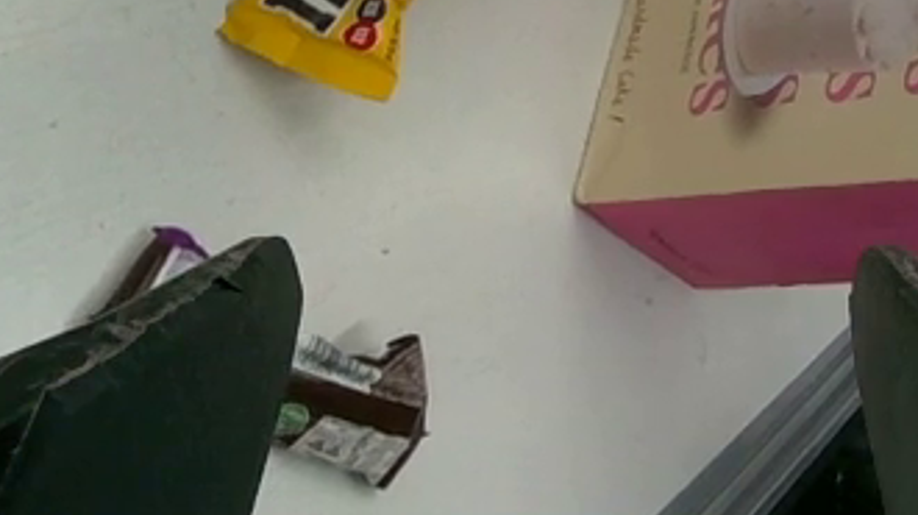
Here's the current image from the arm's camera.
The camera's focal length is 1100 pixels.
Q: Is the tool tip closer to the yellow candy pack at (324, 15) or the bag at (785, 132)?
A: The yellow candy pack.
